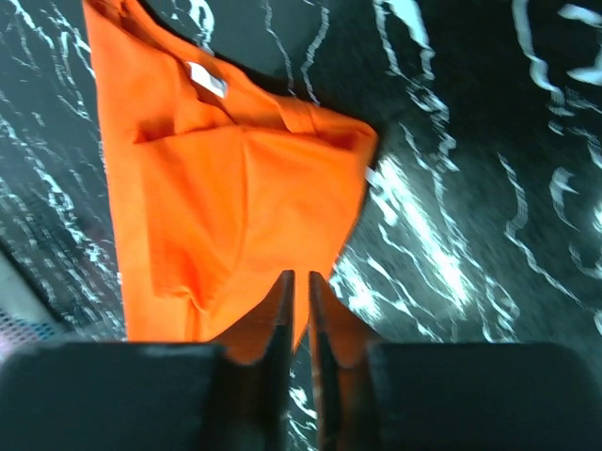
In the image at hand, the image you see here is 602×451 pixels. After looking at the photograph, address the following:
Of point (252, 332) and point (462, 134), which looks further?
point (462, 134)

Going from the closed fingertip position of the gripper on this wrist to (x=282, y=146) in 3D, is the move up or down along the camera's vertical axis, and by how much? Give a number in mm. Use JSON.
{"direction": "up", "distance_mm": 67}

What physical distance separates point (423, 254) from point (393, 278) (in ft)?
0.10

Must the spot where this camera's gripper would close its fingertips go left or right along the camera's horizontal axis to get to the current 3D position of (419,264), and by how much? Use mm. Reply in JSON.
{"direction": "right", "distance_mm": 70}

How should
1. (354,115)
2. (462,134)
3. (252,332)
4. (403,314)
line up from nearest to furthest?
(252,332), (462,134), (354,115), (403,314)

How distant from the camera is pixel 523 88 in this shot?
153mm

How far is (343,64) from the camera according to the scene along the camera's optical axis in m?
0.19

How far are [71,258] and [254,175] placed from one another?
1.335ft

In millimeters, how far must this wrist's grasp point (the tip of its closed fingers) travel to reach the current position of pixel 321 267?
100

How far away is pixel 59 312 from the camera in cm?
66.0

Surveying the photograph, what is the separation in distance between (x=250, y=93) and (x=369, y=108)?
7.3cm

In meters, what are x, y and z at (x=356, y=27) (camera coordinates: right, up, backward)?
(0.025, 0.097, -0.176)

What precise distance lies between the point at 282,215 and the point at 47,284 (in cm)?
57.8

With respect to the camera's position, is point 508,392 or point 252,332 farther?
point 252,332

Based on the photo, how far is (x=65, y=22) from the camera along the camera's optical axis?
0.933 ft

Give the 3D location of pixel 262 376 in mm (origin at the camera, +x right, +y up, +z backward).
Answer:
(-7, -25, -63)

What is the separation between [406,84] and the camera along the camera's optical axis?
175mm

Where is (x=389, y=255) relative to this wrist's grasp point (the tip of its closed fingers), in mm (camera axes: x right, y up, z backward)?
(54, 4, -78)

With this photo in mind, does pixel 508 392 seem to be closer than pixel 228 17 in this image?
Yes

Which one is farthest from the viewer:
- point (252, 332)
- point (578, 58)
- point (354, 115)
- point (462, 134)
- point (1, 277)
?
point (1, 277)

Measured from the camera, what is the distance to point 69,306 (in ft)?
2.02

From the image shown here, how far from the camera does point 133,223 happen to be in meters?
0.34

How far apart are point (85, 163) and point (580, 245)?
0.41m

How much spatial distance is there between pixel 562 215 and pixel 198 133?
0.21 metres

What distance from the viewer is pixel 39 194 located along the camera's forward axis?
464 millimetres

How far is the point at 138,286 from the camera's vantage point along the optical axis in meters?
0.39

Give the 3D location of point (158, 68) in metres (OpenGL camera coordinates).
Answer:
(-0.097, 0.107, -0.242)
